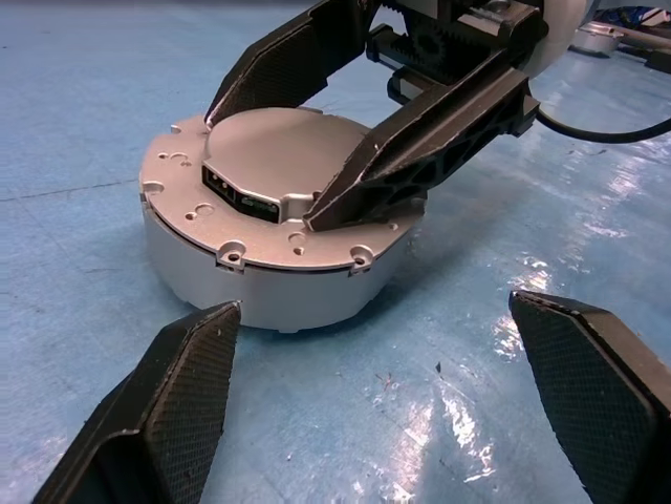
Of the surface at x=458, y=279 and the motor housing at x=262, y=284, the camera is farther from the surface at x=458, y=279.
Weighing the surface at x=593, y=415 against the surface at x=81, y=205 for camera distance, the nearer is the surface at x=593, y=415.
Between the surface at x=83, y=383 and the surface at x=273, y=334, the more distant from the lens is the surface at x=273, y=334.
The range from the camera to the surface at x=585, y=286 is 7 in.
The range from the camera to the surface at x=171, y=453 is 3 in.
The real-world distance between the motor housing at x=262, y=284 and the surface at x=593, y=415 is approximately 3 in.
